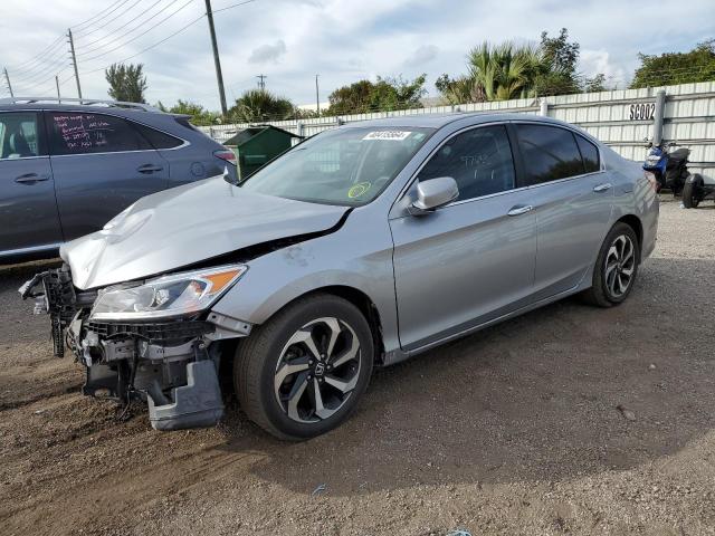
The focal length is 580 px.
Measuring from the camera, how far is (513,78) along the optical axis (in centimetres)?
1748

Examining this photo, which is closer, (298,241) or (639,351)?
(298,241)

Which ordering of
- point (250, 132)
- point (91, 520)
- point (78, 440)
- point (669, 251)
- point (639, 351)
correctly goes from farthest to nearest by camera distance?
point (250, 132) > point (669, 251) > point (639, 351) > point (78, 440) > point (91, 520)

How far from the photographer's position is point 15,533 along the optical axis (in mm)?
2340

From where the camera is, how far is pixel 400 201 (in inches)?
126

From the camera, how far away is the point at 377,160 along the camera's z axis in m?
3.53

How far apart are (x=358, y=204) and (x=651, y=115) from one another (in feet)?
34.0

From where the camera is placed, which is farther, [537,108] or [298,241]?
[537,108]

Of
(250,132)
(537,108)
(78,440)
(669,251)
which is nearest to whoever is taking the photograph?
(78,440)

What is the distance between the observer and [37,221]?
547 cm

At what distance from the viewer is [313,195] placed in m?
3.42

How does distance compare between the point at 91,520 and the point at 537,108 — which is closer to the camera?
the point at 91,520

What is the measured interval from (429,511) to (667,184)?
10219mm

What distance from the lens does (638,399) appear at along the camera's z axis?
11.0 feet

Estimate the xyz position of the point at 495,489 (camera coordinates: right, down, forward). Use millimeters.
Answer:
(616, 991, 2570)

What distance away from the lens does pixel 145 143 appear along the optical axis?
607cm

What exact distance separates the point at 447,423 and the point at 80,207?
4327 millimetres

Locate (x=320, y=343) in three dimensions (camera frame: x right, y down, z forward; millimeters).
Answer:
(-188, 378, 2885)

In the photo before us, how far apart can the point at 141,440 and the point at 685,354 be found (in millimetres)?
3509

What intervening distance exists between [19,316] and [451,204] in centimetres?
387

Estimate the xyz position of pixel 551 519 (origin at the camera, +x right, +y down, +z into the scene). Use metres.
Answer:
(0.80, 1.04, 2.38)

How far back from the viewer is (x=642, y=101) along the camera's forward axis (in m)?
11.4

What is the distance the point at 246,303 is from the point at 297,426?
2.31ft
